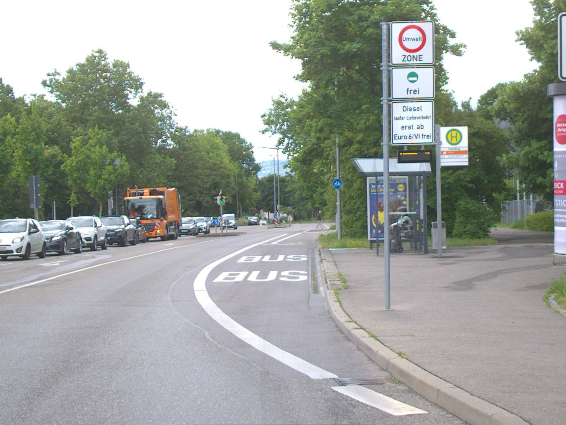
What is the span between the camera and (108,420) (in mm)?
8838

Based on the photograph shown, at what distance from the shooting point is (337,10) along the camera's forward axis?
40.6 metres

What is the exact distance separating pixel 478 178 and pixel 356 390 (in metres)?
36.6

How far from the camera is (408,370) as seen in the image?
10533 mm

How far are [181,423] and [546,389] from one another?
2.88m

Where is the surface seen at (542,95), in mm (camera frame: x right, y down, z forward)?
(9493, -4242, 44432)

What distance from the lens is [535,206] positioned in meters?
68.7

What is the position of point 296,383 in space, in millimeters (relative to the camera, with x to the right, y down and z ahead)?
(118, 1476, 10582)

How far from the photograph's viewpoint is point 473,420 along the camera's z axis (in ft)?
26.6

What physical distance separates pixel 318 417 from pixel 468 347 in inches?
145

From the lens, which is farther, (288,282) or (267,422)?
(288,282)

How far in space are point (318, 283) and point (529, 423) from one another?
655 inches

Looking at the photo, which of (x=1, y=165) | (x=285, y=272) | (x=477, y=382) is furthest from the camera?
(x=1, y=165)

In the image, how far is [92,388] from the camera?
10.4 metres

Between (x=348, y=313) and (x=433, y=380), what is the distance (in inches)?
264

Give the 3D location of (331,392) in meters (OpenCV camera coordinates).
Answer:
(0.40, 1.49, 10.10)

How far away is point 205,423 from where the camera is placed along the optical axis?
28.9 feet

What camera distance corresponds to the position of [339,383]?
10.5 metres

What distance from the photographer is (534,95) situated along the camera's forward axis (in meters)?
44.7

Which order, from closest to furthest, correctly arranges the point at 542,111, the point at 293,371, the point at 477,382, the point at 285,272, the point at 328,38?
the point at 477,382
the point at 293,371
the point at 285,272
the point at 328,38
the point at 542,111

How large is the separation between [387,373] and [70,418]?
3316mm

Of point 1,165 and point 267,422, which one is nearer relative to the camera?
point 267,422

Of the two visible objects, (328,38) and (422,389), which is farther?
(328,38)
